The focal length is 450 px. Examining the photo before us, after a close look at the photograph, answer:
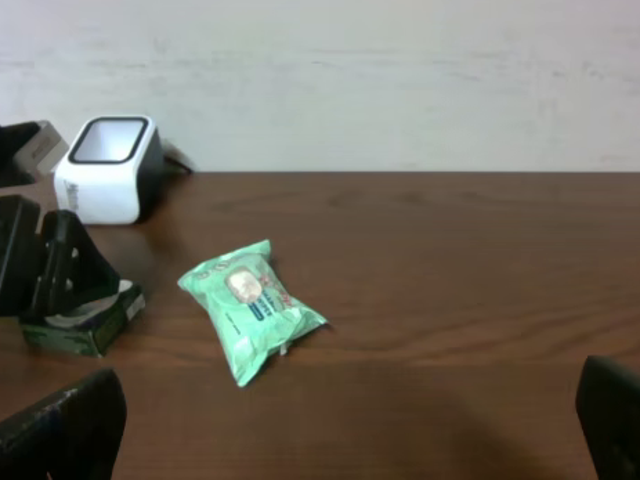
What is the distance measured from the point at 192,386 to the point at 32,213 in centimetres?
14.4

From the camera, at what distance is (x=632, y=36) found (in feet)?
1.688

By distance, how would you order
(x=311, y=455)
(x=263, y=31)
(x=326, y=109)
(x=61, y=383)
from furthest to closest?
(x=326, y=109) → (x=263, y=31) → (x=61, y=383) → (x=311, y=455)

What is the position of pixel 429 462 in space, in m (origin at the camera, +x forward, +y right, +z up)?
(0.250, 0.062, -0.126)

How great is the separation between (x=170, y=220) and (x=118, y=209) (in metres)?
0.054

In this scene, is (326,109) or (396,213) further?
(326,109)

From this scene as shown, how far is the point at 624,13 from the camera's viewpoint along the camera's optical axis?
1.650 ft

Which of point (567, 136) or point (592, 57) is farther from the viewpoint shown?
point (567, 136)

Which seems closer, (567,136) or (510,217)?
(510,217)

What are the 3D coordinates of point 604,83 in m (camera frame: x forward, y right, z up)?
(0.543, 0.358, 0.196)

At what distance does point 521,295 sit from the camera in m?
0.376

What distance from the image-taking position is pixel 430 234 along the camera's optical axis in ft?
1.527

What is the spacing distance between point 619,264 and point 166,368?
0.410 m

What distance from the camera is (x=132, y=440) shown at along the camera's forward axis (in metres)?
0.269

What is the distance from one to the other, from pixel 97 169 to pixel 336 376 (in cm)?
33.8

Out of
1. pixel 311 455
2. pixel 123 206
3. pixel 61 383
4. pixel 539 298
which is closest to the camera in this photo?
pixel 311 455

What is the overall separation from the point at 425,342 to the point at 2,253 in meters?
0.273

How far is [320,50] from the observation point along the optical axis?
21.00 inches

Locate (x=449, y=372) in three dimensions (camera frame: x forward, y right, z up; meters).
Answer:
(0.306, 0.090, -0.092)

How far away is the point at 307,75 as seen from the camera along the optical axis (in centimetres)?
54.9

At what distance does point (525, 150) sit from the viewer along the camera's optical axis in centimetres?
58.9

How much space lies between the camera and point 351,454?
0.842 feet

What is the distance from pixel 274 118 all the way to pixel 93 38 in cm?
22.8
